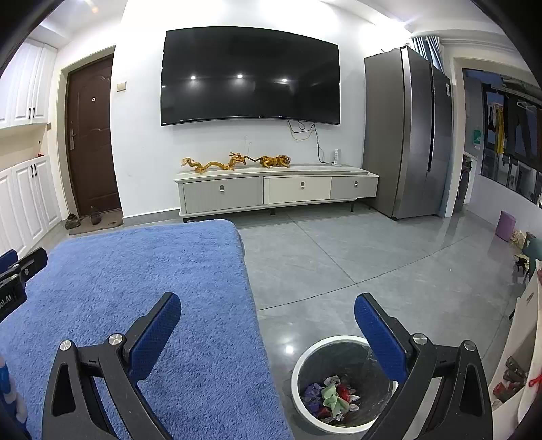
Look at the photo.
How far apart are the blue rug at (136, 305) and the point at (170, 194) in real space, point to point (centimeters)? Roughly is fine. Digits only. 155
How far is the tall grey fridge at (410, 135) located from the round white-rimmed trash bin at (298, 366) (centimeters)? Roughly is fine. Digits only. 189
Work out how far the low TV cabinet at (278, 190) is from the wall-mounted TV at (251, 78). I need it in centimeters. Roughly is fine. Digits only. 96
What is the depth value of the blue rug at (136, 305) (centimeters)? Roughly is fine. Digits only. 26
What is the distance between the camera and the wall-mounted TV at (251, 78) (centimeters)? Roughly is fine. Digits only. 130
